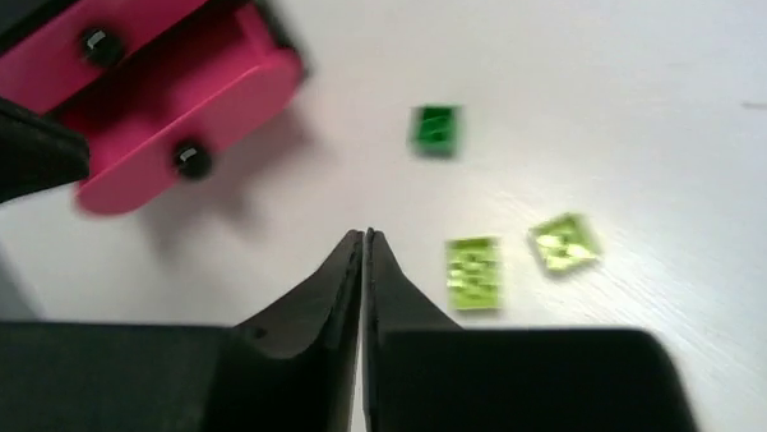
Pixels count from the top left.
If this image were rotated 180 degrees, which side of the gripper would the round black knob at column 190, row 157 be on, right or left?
right
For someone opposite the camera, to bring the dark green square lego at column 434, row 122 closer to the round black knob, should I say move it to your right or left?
right
